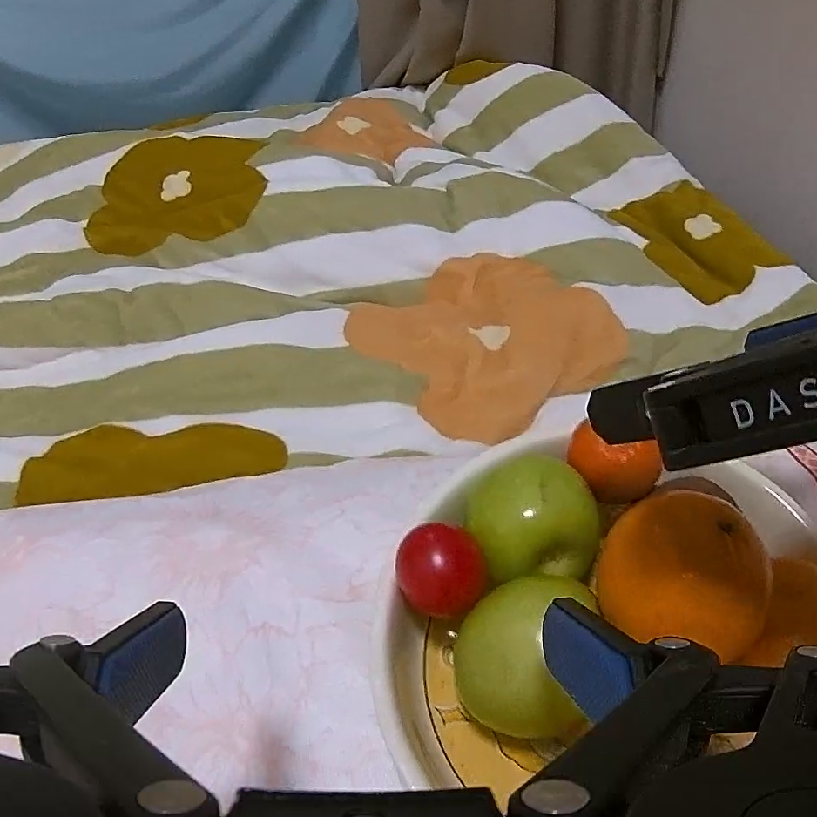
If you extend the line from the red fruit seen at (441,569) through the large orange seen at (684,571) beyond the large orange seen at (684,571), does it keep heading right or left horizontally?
right
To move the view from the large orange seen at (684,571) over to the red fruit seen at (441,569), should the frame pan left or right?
left
